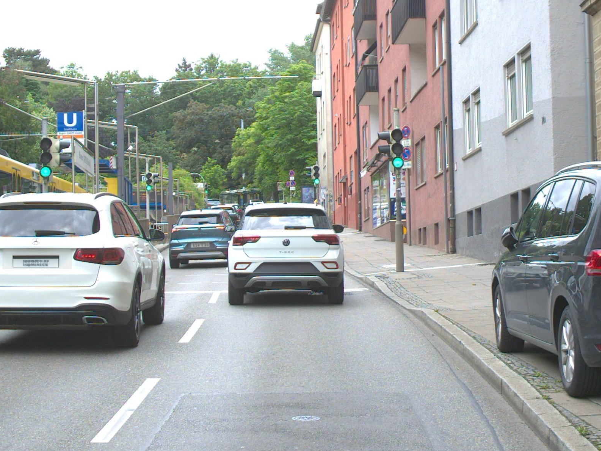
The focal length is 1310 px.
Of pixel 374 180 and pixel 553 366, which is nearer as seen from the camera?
pixel 553 366

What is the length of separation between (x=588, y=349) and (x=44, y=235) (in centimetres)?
577

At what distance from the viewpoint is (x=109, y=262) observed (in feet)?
41.4

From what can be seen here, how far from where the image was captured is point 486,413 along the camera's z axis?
977cm

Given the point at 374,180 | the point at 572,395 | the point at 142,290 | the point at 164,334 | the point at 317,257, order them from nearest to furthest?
the point at 572,395, the point at 142,290, the point at 164,334, the point at 317,257, the point at 374,180

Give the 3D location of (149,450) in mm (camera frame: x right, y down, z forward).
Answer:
(-959, 1425, 8329)

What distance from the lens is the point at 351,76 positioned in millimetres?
70648

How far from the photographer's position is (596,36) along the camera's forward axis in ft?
72.1

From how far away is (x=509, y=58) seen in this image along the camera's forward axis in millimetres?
26459

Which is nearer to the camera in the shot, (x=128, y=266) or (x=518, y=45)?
(x=128, y=266)

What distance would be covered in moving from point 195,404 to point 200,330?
6016 millimetres

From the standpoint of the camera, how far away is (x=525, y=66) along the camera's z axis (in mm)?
25187

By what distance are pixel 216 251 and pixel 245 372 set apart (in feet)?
71.5

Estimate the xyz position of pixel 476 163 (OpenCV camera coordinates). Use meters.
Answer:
(4.12, -1.45, 30.61)

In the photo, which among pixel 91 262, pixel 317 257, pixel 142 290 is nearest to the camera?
pixel 91 262

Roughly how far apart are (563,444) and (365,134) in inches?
2162

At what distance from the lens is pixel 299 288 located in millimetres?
18893

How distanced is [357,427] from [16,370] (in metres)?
4.30

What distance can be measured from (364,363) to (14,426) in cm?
454

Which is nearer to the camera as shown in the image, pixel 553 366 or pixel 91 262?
pixel 553 366

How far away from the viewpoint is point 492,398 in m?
10.5

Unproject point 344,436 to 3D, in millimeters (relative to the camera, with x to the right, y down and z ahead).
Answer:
(296, 1419, 8859)

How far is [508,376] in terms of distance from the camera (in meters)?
10.9
